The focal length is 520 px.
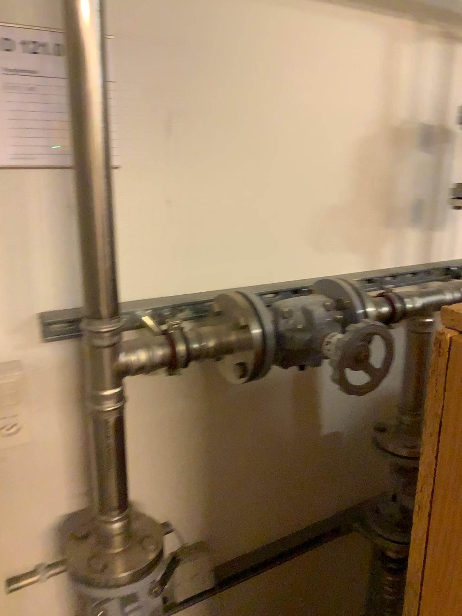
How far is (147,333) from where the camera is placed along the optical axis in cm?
84

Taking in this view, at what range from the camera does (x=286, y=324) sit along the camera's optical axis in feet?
2.99

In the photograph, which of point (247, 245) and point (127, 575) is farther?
point (247, 245)

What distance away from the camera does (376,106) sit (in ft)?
3.91

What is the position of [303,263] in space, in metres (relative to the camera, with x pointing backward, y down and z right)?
(-1.20, -0.10, 0.17)

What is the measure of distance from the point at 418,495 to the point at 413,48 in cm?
114

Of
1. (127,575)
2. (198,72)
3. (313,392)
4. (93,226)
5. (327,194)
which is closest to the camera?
(93,226)

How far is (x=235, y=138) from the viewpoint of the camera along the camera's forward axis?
1.04 metres

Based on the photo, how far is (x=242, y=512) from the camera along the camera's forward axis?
1293 mm

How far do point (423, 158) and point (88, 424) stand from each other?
1010 millimetres

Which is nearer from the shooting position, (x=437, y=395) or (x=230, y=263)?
(x=437, y=395)

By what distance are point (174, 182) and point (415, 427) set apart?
80cm

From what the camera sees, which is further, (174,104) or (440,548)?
(174,104)

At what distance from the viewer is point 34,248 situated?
0.89 metres

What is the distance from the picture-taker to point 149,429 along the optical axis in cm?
110

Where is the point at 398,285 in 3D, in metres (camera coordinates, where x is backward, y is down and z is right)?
(-1.14, -0.05, 0.37)

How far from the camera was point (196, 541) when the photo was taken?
1.24 m

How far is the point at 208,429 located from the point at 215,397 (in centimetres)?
8

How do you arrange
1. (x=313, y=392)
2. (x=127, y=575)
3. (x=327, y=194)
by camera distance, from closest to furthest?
(x=127, y=575)
(x=327, y=194)
(x=313, y=392)

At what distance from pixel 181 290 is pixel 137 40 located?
459 mm

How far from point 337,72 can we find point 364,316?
0.55 metres

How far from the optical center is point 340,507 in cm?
148

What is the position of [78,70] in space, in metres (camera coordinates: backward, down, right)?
(-0.79, -0.36, -0.23)
